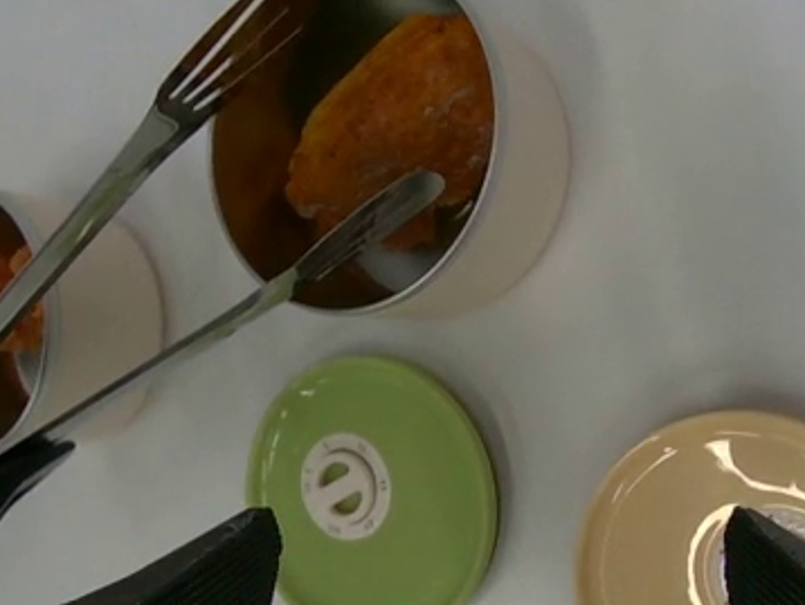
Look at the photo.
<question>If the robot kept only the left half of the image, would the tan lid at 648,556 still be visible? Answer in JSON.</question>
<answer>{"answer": "no"}</answer>
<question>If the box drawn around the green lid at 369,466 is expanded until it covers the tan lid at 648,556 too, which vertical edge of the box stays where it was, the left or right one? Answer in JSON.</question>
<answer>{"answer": "left"}</answer>
